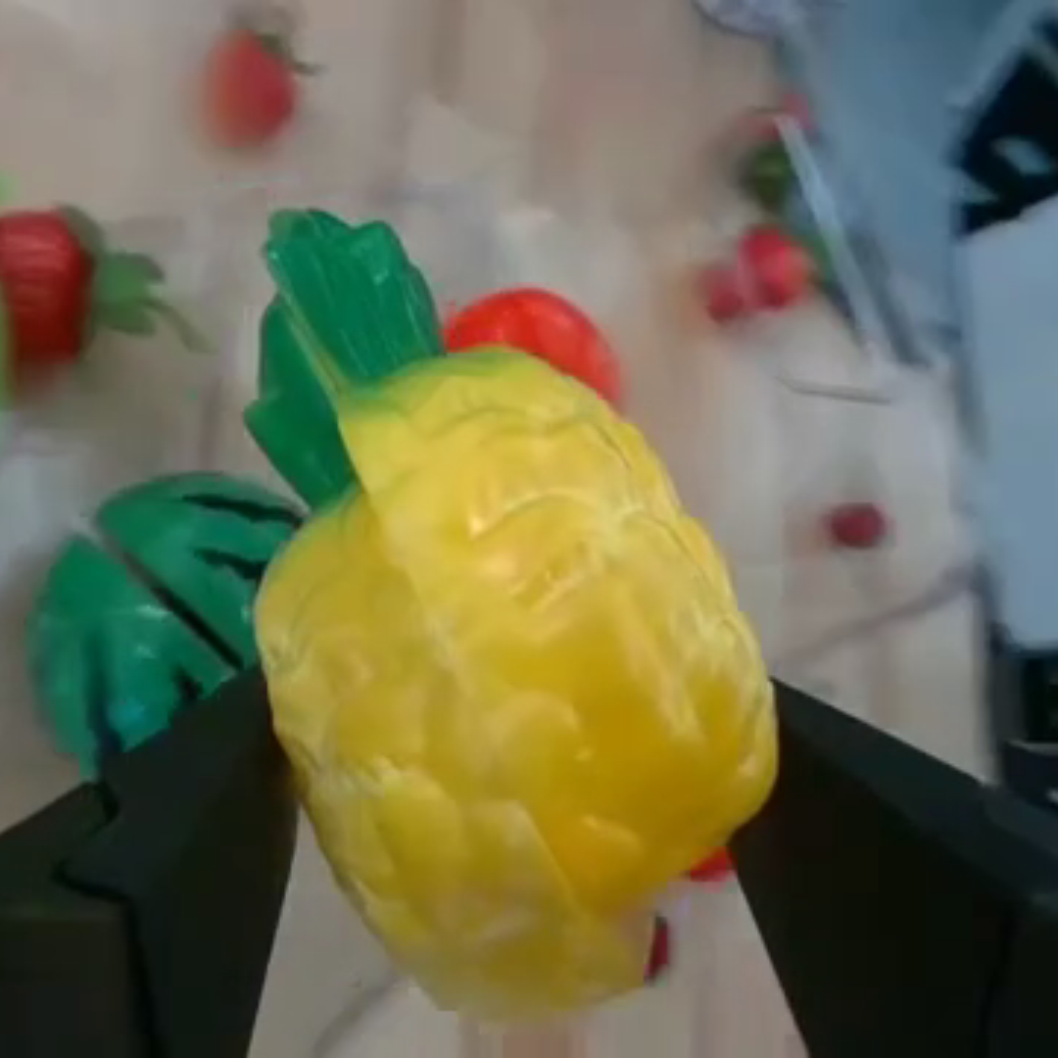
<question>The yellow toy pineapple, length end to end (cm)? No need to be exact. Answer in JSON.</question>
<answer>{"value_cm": 8}</answer>
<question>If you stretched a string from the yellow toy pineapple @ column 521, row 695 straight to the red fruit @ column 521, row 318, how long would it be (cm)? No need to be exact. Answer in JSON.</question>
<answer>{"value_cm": 19}</answer>
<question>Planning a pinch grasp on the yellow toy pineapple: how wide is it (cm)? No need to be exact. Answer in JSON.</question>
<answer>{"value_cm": 4}</answer>
